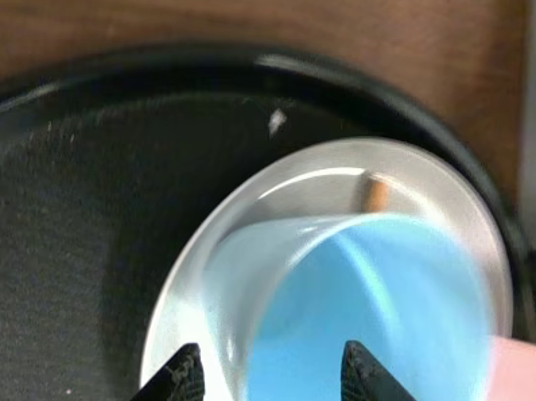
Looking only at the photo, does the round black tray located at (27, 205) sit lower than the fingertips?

No.

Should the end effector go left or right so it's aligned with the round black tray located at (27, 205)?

Left.

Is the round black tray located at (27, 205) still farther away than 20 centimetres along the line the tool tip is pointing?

No.

